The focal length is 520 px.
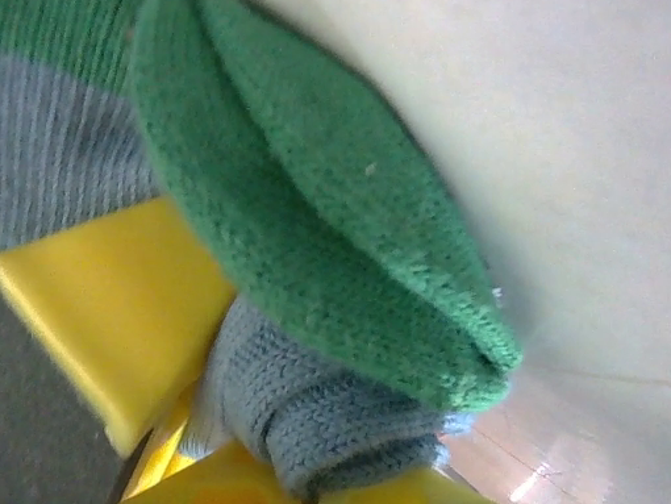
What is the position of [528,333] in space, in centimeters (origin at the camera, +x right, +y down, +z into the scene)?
(2.6, 1.1, 7.2)

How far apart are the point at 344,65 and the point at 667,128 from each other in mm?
37

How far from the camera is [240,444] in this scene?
8.0 centimetres

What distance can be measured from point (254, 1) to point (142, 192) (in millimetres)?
35

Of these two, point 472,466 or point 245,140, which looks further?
point 472,466

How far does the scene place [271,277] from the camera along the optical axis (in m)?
0.061

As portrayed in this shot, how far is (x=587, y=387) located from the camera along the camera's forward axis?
7.0 centimetres

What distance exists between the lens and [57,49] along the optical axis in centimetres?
7.4

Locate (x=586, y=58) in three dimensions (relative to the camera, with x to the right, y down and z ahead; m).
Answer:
(0.017, -0.013, 0.038)

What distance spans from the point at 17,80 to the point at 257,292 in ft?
0.164

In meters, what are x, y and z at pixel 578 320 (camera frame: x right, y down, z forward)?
(0.028, 0.008, 0.061)

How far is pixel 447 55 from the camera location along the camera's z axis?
1.87 inches

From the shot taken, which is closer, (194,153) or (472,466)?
(194,153)

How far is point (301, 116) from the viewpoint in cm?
6.1

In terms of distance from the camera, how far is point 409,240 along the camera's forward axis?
61mm

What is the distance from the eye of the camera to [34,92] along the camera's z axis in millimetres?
75

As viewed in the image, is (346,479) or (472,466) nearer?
(346,479)

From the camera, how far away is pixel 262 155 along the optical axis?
0.211 ft

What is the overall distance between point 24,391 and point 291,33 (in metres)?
0.068

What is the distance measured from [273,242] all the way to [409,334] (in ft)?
0.066
